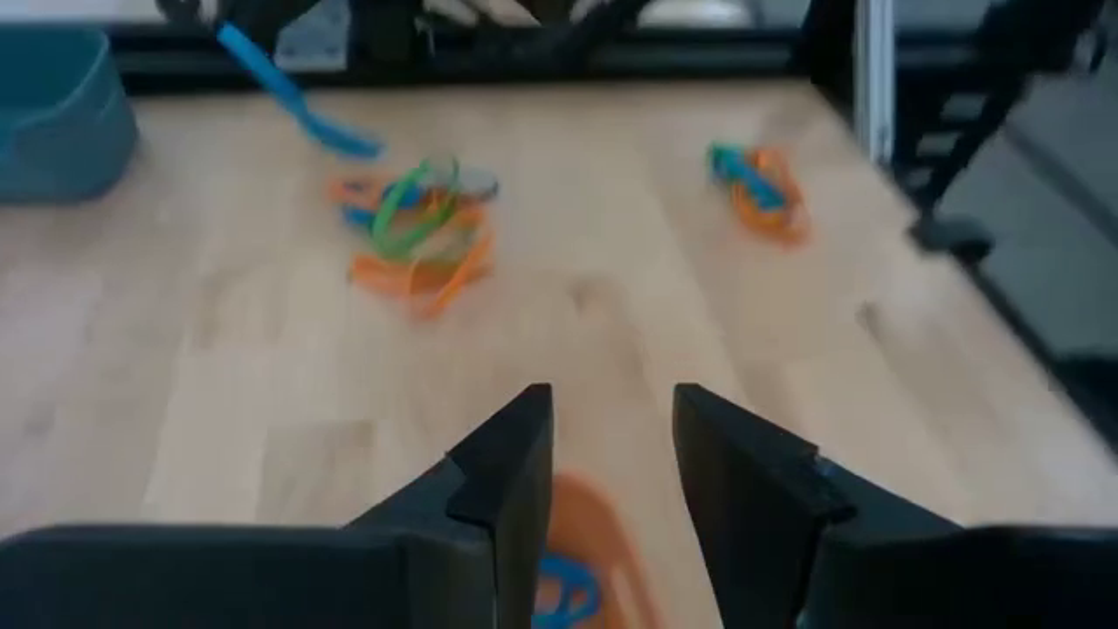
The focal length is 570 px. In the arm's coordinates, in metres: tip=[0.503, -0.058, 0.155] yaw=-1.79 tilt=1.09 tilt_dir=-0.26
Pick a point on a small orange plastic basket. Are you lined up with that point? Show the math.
Small orange plastic basket: at (587, 539)
Going straight down, the gripper lands at: (557, 626)
Error right in the picture ~ 0.012 m
Error up in the picture ~ 0.033 m
Picture right, in the arm's axes = (cos(yaw), sin(yaw)) = (cos(-1.79), sin(-1.79)) = (-0.217, -0.976)
Picture up, in the arm's axes = (-sin(yaw), cos(yaw)) = (0.976, -0.217)
Move = error right * picture right + error up * picture up = 0.012 * (-0.217, -0.976) + 0.033 * (0.976, -0.217) = (0.030, -0.019) m
Goal = tip + move = (0.503, -0.058) + (0.030, -0.019) = (0.533, -0.077) m
Length of the move = sqrt(0.030**2 + (-0.019)**2) = 0.036 m
Lined up (within 0.02 m)? 0.036 >= 0.02, so no
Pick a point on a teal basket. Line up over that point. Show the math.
Teal basket: at (67, 121)
Going straight down, the gripper lands at: (557, 626)
Error right in the picture ~ -0.275 m
Error up in the picture ~ 0.224 m
Picture right, in the arm's axes = (cos(yaw), sin(yaw)) = (cos(-1.79), sin(-1.79)) = (-0.217, -0.976)
Picture up, in the arm's axes = (-sin(yaw), cos(yaw)) = (0.976, -0.217)
Move = error right * picture right + error up * picture up = -0.275 * (-0.217, -0.976) + 0.224 * (0.976, -0.217) = (0.278, 0.220) m
Goal = tip + move = (0.503, -0.058) + (0.278, 0.220) = (0.781, 0.162) m
Length of the move = sqrt(0.278**2 + 0.220**2) = 0.355 m
Lined up to begin with (within 0.02 m)? 0.355 >= 0.02, so no
